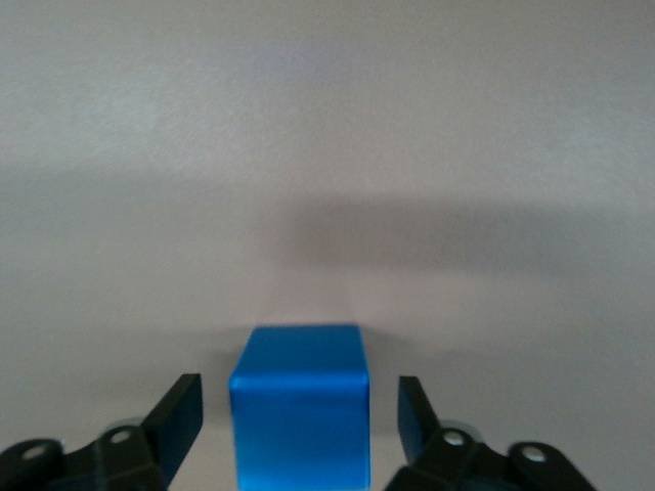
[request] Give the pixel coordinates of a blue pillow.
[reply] Not in this picture.
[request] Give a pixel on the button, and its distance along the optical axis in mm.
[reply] Not in frame.
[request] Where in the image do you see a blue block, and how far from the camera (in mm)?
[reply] [299, 410], 141 mm
